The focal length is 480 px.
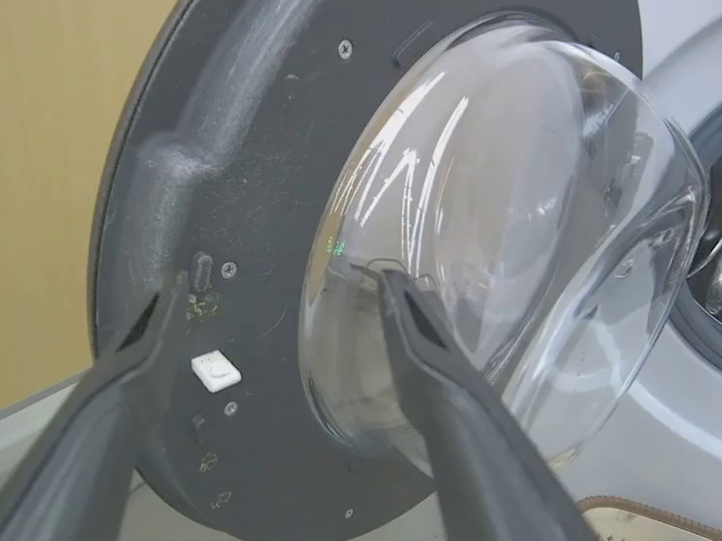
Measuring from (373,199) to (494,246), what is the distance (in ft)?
0.23

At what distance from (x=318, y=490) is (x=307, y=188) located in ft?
0.66

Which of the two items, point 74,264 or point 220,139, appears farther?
point 74,264

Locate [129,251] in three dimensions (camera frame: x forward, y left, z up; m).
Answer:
(0.180, 0.092, 0.007)

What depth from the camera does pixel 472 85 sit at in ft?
0.79

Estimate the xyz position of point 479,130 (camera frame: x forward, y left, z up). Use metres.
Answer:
(0.243, -0.057, 0.069)

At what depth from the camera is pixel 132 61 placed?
26.19 inches

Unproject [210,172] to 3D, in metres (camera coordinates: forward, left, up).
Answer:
(0.182, 0.059, 0.039)

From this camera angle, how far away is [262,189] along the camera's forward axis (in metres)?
0.20

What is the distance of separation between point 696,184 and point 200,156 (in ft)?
0.98

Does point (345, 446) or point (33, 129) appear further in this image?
point (33, 129)

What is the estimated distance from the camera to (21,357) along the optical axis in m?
0.65

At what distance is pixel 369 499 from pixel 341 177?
0.812 ft

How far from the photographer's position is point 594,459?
1.989ft

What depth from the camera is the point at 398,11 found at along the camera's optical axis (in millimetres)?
218

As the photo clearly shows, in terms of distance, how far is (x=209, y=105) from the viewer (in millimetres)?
183

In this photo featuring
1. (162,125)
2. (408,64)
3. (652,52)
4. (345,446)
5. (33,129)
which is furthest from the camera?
(33,129)

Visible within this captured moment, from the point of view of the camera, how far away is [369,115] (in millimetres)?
227

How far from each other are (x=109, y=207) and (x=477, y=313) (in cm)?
18.0

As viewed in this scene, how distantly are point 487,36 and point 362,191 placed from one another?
0.362 feet

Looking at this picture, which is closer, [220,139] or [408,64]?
[220,139]

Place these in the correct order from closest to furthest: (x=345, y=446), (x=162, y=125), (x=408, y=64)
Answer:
1. (x=162, y=125)
2. (x=408, y=64)
3. (x=345, y=446)

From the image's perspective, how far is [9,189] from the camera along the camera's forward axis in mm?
568
